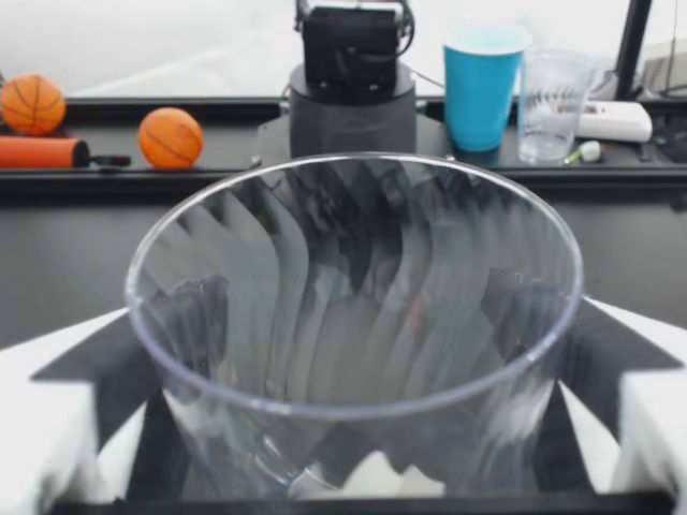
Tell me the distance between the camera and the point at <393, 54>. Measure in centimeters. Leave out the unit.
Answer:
58.2
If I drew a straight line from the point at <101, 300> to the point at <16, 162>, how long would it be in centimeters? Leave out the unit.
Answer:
24.0
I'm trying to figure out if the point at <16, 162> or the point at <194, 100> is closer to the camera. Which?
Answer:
point at <16, 162>
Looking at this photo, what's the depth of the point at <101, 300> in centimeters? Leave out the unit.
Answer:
53.0
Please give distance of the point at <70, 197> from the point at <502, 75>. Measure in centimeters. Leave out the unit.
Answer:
43.5
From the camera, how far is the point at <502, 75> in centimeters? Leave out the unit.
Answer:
67.3
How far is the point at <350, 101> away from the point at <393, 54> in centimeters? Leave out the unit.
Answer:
5.4
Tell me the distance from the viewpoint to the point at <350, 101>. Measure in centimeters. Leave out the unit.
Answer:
59.5
